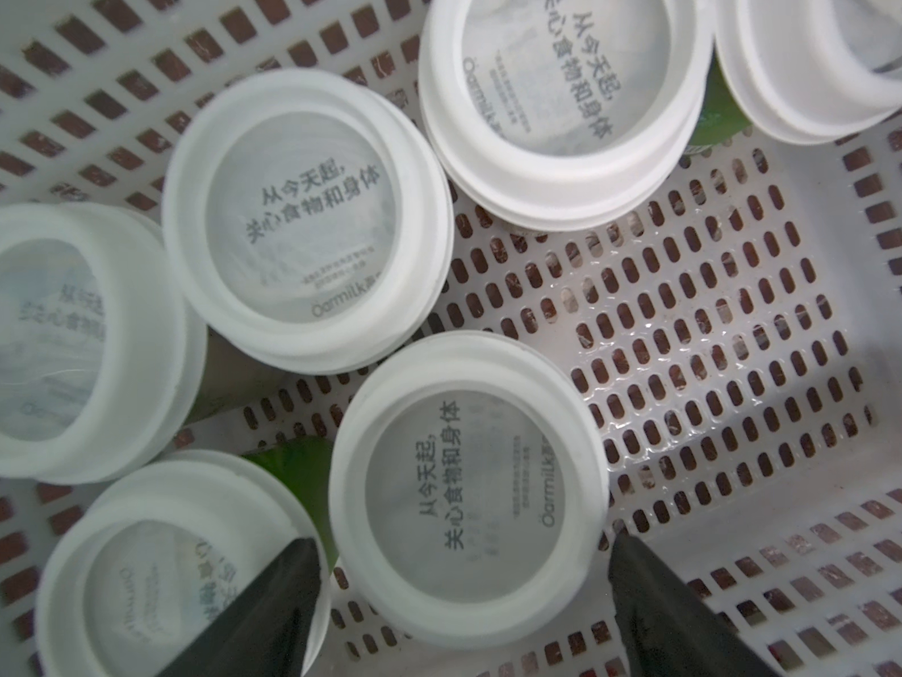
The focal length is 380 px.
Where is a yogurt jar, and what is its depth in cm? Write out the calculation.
Location: (470, 476)
Edges: (333, 455), (602, 525)
Span in the image = √((602 − 333)² + (525 − 455)²) = 278 px
Real span ≈ 6.5 cm
Distance = focal length × real span ÷ span in the image = 380 × 6.5 ÷ 278 = 8.9 cm
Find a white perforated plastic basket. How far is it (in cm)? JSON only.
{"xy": [772, 327], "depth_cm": 16.2}
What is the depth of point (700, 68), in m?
0.09
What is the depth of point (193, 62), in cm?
10.3
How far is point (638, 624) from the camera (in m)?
0.08
